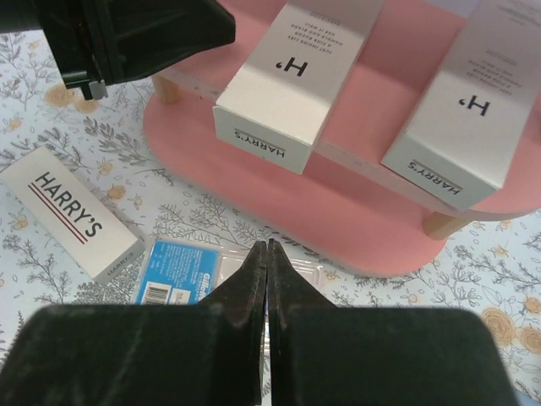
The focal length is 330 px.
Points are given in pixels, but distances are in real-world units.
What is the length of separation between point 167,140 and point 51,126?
163mm

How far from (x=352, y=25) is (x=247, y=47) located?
0.074 m

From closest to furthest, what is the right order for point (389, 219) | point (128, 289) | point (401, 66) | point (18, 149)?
point (401, 66)
point (128, 289)
point (389, 219)
point (18, 149)

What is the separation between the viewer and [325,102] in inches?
7.07

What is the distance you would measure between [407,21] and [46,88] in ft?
1.489

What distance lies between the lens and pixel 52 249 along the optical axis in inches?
14.13

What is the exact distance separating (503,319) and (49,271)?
1.640 feet

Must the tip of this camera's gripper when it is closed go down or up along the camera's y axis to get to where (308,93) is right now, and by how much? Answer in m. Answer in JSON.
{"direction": "up", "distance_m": 0.081}

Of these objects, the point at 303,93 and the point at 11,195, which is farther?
the point at 11,195

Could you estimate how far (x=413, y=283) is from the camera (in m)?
0.377

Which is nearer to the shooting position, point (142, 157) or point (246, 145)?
point (246, 145)

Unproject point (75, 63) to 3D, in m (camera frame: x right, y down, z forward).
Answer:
(-0.082, -0.060, 0.137)

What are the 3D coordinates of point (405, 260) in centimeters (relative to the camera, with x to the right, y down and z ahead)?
(14.5, 5.9, 35.8)

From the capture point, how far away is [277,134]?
0.172 metres

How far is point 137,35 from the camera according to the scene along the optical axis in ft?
0.537

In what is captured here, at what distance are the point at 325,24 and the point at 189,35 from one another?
84 millimetres

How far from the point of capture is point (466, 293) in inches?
14.83

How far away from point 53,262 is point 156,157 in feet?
0.518

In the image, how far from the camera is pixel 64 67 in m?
0.136

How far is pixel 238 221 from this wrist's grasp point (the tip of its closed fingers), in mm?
244

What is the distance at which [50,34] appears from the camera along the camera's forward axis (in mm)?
126

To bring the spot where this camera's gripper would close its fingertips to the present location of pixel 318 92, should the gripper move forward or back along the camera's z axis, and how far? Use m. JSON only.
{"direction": "forward", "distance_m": 0.033}

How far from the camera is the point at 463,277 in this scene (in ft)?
1.264

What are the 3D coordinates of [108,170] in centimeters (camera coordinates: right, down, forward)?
(-19.8, -4.4, 40.4)

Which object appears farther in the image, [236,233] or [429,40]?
[236,233]

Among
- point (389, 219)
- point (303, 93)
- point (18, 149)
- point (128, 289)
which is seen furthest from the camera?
point (18, 149)

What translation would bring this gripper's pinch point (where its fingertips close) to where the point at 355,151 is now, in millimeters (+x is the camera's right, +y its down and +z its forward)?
(54, -53, 58)
